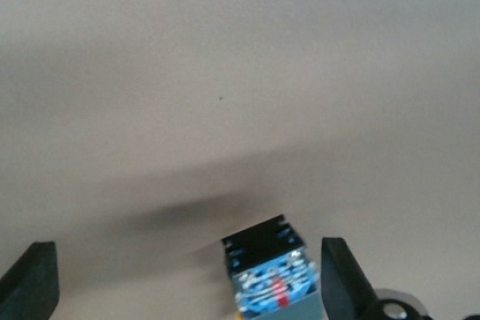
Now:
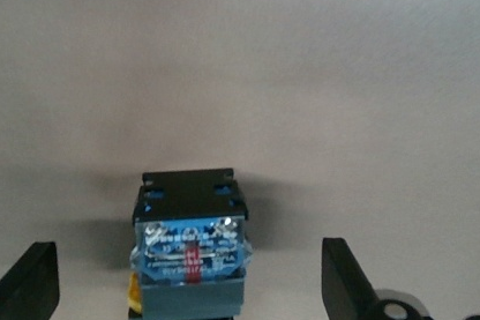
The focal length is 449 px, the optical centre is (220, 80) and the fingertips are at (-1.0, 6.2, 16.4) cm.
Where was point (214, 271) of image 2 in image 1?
[295, 292]
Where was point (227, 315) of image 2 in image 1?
out of view
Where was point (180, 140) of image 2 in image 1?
[239, 207]
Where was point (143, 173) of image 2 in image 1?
[221, 239]
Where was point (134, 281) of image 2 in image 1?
[243, 318]
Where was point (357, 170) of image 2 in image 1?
[370, 184]
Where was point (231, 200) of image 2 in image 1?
[290, 238]
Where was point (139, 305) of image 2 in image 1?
out of view
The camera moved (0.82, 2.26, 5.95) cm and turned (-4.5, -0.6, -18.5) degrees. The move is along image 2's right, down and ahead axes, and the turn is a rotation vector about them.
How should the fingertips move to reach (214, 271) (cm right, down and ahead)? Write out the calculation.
Match in image 1: (295, 292)
Lens distortion: small
With the camera's turn undone = (295, 292) rotated by (4.5, 0.6, 18.5) degrees = (234, 264)
Disparity in x = 234 − 214 = 20 px
Pixels from centre = 234 − 220 = 14 px
Depth = (focal length × move right − pixels from centre × move ahead) ÷ disparity = (449 × 0.82 − 14 × 5.95) ÷ 20 = (368.18 − 83.3) ÷ 20 = 284.88 ÷ 20 = 14.2 cm
Right of the camera = (x − centre x) × depth ÷ focal length = (214 − 220) × 14.2 ÷ 449 = -0.2 cm
Down from the camera = (y − centre y) × depth ÷ focal length = (271 − 80) × 14.2 ÷ 449 = 6.0 cm
From the fingertips = (right, down, depth) − fingertips = (-0.2, 6.0, 14.2) − (-1.0, 6.2, 16.4) = (0.8, -0.2, -2.2) cm
If I closed now, would that point be between the fingertips? yes
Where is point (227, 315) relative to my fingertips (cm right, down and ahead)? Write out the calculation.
Match in image 1: out of view, so can't triangulate
Estimated depth ≈ 14.6 cm
Right of the camera = (x − centre x) × depth ÷ focal length = (227 − 220) × 14.6 ÷ 449 = 0.2 cm
Down from the camera = (y − centre y) × depth ÷ focal length = (315 − 80) × 14.6 ÷ 449 = 7.6 cm
From the fingertips = (right, down, depth) − fingertips = (0.2, 7.6, 14.6) − (-1.0, 6.2, 16.4) = (1.2, 1.4, -1.8) cm
If I closed now, would that point be between the fingertips? maybe
